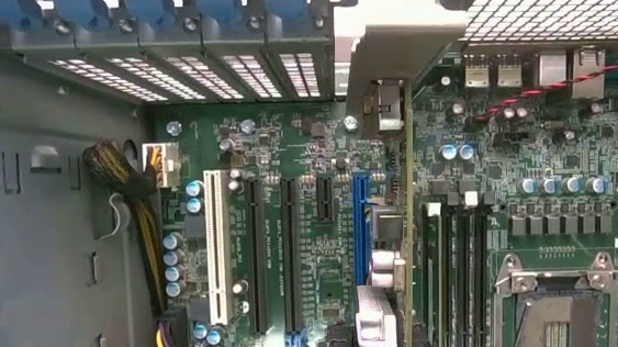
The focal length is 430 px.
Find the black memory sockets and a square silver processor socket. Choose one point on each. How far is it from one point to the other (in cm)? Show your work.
Black memory sockets: pixel (456, 258), depth: about 25.3 cm
Square silver processor socket: pixel (554, 328), depth: about 25.7 cm
Difference in the image plane: about 7.4 cm
Depth difference = 25.7 - 25.3 = 0.4 cm
Total distance = sqrt(difference in the image plane^2 + depth difference^2) = sqrt(7.4^2 + 0.4^2) = 7.4 cm
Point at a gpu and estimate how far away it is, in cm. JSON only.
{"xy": [390, 270], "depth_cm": 14.3}
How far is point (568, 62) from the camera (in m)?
0.22
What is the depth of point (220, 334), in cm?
24.9
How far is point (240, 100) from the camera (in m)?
0.24
